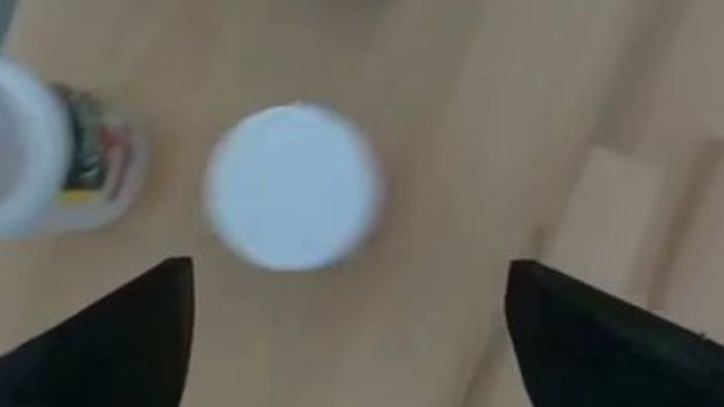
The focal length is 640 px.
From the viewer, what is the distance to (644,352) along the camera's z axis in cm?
7.6

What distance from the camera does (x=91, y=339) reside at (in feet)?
0.234

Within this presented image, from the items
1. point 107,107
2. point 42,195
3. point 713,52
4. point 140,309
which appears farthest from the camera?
point 713,52

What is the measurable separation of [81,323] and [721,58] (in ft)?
1.209

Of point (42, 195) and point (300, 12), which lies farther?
point (300, 12)

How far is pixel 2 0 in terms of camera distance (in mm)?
1210

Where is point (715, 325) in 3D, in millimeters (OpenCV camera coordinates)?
(187, 65, 357)

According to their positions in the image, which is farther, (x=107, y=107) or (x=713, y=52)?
(x=713, y=52)

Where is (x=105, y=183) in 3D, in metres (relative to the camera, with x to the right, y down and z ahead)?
(-0.079, -0.006, 0.189)

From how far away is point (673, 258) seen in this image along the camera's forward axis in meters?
0.357

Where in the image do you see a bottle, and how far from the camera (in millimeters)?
[296, 187], 143 millimeters

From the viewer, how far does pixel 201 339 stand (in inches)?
8.78

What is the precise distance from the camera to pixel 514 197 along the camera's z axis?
214mm

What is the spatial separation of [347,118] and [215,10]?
60 mm

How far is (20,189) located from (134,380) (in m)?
0.101

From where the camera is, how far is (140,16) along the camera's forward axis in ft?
0.714

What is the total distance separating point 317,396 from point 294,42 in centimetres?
12.2

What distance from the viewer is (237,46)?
0.710 feet
